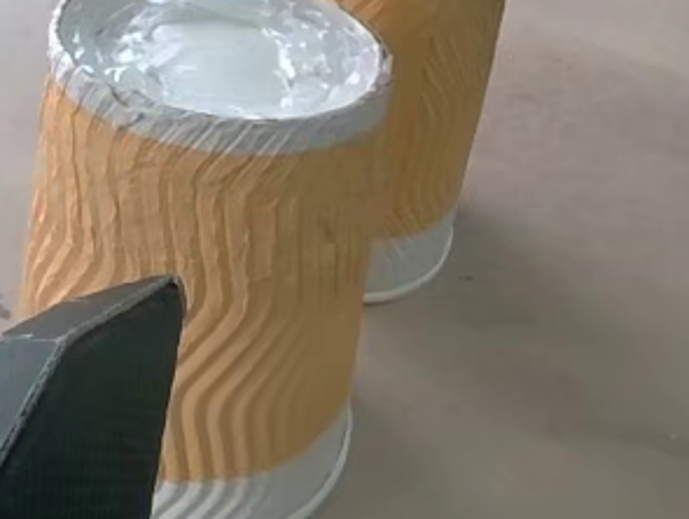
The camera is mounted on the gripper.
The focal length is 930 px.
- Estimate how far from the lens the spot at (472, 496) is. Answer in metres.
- 0.193 metres
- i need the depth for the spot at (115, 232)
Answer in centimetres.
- 14.5 centimetres
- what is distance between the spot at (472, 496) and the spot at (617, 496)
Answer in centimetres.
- 3.4 centimetres
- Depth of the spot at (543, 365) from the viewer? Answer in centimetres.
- 22.9 centimetres
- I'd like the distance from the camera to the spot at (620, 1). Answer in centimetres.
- 44.3 centimetres
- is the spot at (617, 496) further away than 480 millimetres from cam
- No
